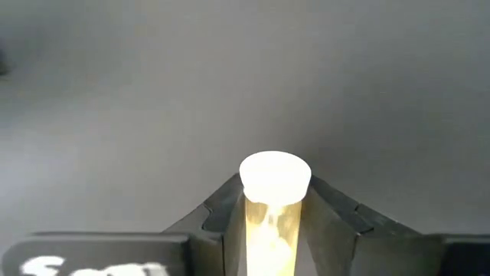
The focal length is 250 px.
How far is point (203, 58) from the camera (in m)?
0.141
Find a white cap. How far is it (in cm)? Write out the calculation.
Position in the image: (274, 171)
Edges: (239, 173), (308, 183)
Size in pixels = √((308 − 239)² + (183 − 173)²) = 70 px
Physical size ≈ 2.6 cm
Depth = focal length × physical size ÷ size in pixels = 250 × 2.6 ÷ 70 = 9.3 cm
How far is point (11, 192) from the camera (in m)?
0.277
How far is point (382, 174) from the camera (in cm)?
11.4
